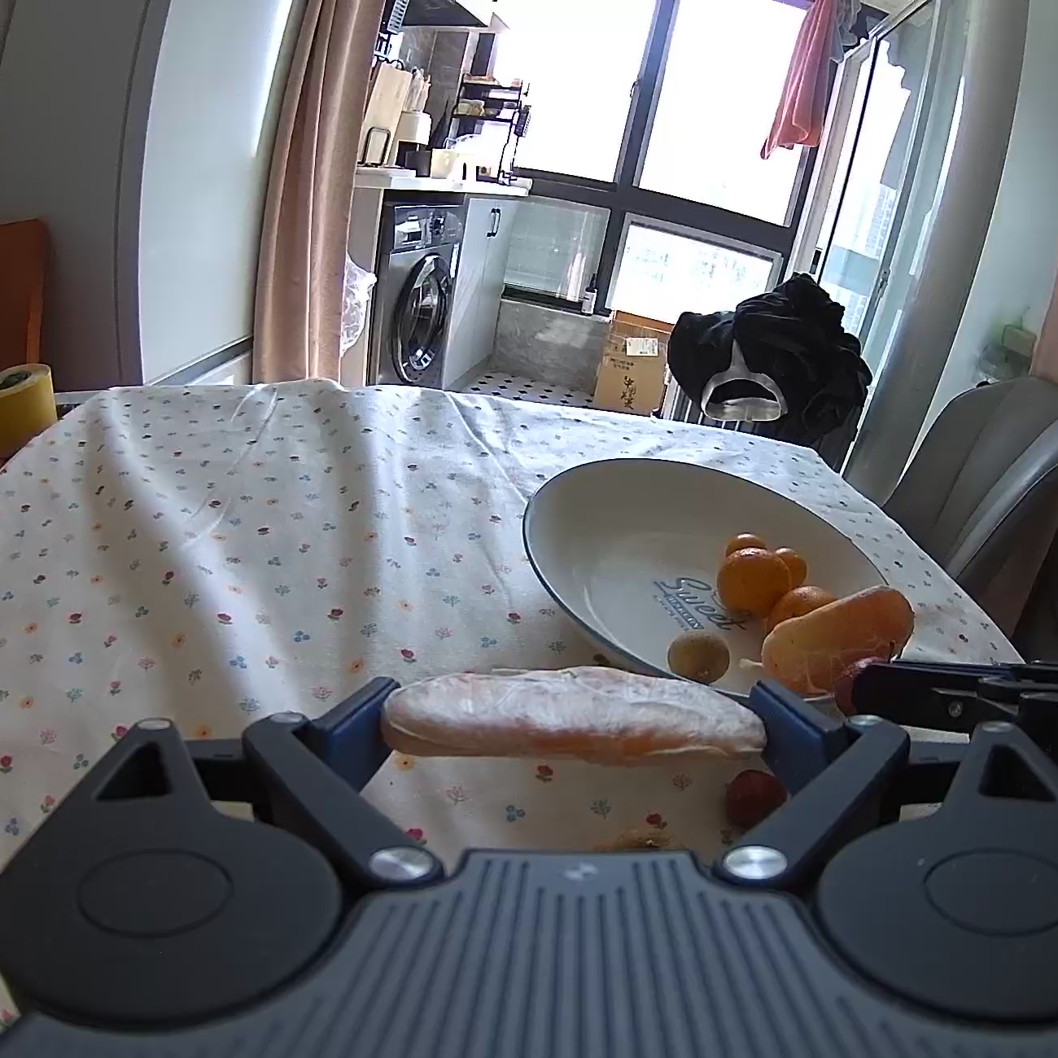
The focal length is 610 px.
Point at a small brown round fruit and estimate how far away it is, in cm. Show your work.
Pixel: (696, 655)
Edge pixels: (667, 657), (729, 657)
Size in pixels = 729 - 667 = 62 px
Real size ≈ 2.7 cm
Distance from the camera = focal length · real size / size in pixels = 610 · 2.7 / 62 = 26.6 cm
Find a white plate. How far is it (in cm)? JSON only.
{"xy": [623, 538], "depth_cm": 33.2}
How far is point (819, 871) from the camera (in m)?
0.061
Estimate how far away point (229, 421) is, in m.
0.386
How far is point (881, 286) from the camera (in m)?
1.311
